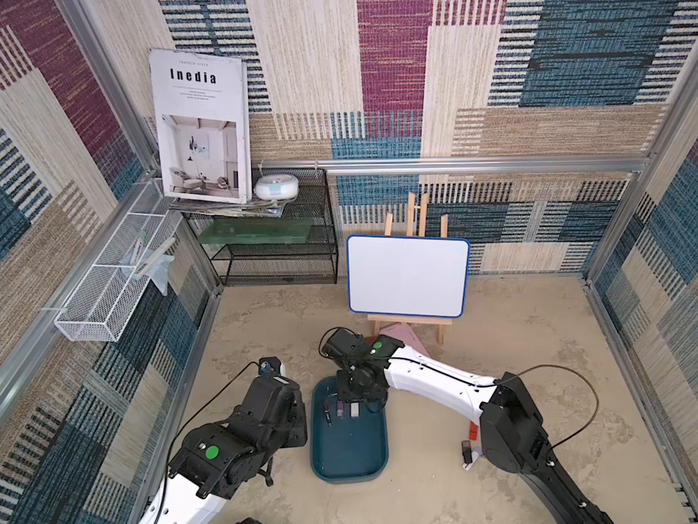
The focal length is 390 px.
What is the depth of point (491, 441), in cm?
55.8
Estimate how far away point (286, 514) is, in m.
0.815
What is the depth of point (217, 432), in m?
0.488
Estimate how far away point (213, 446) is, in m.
0.468
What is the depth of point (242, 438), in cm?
51.6
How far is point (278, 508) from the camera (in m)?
0.821
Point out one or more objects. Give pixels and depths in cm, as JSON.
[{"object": "white board blue frame", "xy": [436, 284], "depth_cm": 97.5}]
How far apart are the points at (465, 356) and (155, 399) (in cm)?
77.8
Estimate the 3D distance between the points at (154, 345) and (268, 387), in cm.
60.7
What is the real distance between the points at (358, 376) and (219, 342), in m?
0.582
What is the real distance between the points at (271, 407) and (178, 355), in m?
0.685
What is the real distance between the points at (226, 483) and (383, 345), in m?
0.320
